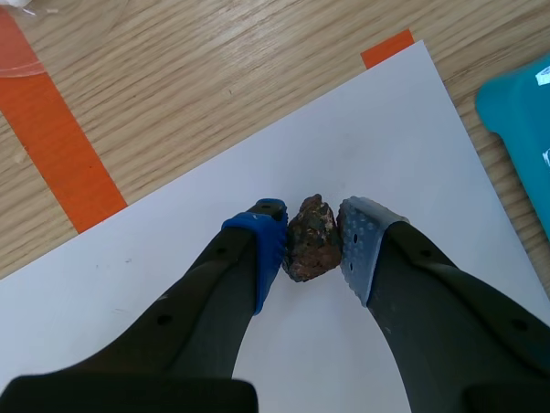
(1) checking depth order, the spot at pixel (101, 311) or the spot at pixel (479, 344) nearer the camera?
Solution: spot at pixel (479, 344)
(2) checking depth order, the white sheet at (169, 252) or the spot at pixel (470, 324) nearer the camera?
Solution: spot at pixel (470, 324)
(3) checking depth order, the spot at pixel (396, 342) or the spot at pixel (286, 372) nearer the camera?
Solution: spot at pixel (396, 342)
(4) Has the spot at pixel (438, 229) got more than 30 cm of space between it and the camera? Return a boolean.
Solution: False
(5) what is distance of the rack at (534, 107) to the camera
Give it in centimetres. Just the number.
Solution: 11.2
(6) how far away is the white sheet at (169, 252) from the rack at (534, 107)
Give it in centimetres. Just the number.
Solution: 12.9
(7) Can you tell how far the spot at pixel (39, 131) is from the camera (centimetres)? Just the number.
Solution: 12.3
